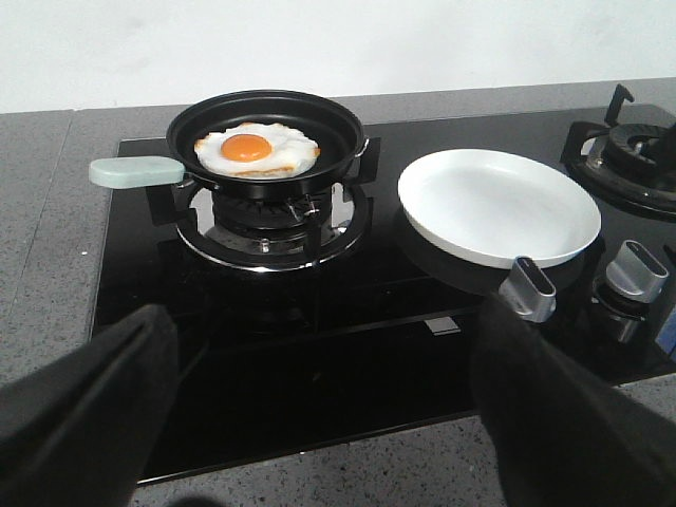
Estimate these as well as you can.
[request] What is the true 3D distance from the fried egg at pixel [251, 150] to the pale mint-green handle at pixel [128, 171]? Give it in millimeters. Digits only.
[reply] 124
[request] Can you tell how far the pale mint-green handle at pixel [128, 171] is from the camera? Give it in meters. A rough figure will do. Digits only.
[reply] 0.33
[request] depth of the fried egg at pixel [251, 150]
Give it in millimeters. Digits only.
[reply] 435
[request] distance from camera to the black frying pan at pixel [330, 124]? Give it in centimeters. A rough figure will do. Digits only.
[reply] 48
